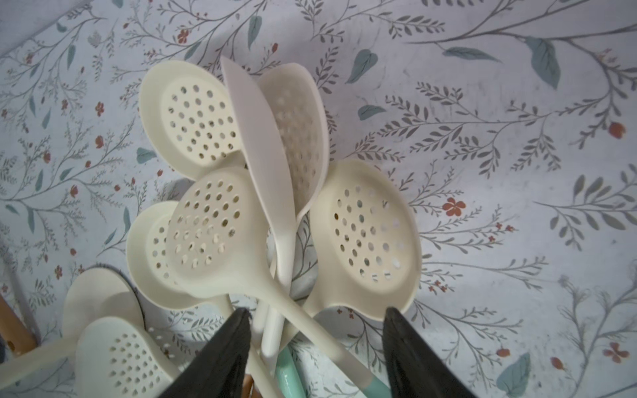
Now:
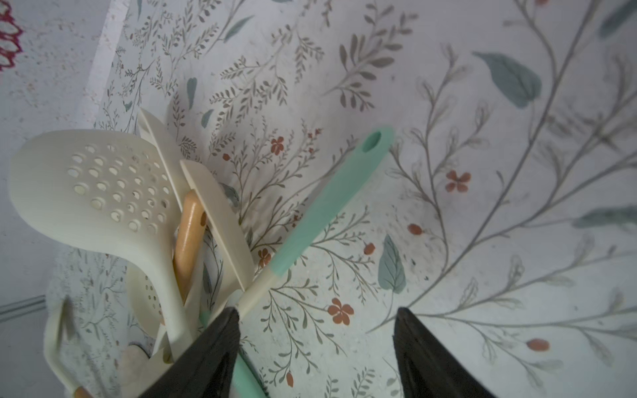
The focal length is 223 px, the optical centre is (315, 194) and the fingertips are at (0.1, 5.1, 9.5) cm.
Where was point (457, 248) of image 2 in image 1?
[583, 395]
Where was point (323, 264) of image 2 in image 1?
[445, 338]
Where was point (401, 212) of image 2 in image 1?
[552, 343]
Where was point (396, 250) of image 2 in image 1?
[529, 368]
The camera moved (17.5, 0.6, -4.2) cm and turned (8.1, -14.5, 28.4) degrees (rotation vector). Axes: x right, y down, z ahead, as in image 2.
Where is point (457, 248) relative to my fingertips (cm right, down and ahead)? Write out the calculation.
Match in image 1: (583, 395)
Lens distortion: small
With the camera's turn undone = (583, 395) rotated by (-8.1, 14.5, -28.4) degrees = (1022, 307)
Disparity in x = 1022 - 457 = 565 px
Pixels from centre = 1022 - 315 = 707 px
Depth = (focal length * move right - pixels from centre * move ahead) / disparity = (223 * 17.5 - 707 * (-4.2)) / 565 = (3902.5 - (-2969.4)) / 565 = 6871.9 / 565 = 12.2 cm
Right of the camera: about 7.8 cm
Down from the camera: about 2.8 cm
From the fingertips = (right, down, depth) - fingertips = (7.8, 2.8, 12.2) - (0.1, 5.1, 9.5) = (7.7, -2.3, 2.7) cm
If I closed now, would that point be between the fingertips? no
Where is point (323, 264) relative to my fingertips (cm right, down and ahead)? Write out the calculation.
Match in image 1: (445, 338)
Lens distortion: small
With the camera's turn undone = (445, 338) rotated by (-8.1, 14.5, -28.4) degrees = (646, 304)
Disparity in x = 646 - 323 = 323 px
Pixels from centre = 646 - 315 = 331 px
Depth = (focal length * move right - pixels from centre * move ahead) / disparity = (223 * 17.5 - 331 * (-4.2)) / 323 = (3902.5 - (-1390.2)) / 323 = 5292.7 / 323 = 16.4 cm
Right of the camera: about 0.5 cm
Down from the camera: about 4.8 cm
From the fingertips = (right, down, depth) - fingertips = (0.5, 4.8, 16.4) - (0.1, 5.1, 9.5) = (0.4, -0.3, 6.9) cm
If I closed now, would that point be between the fingertips? no
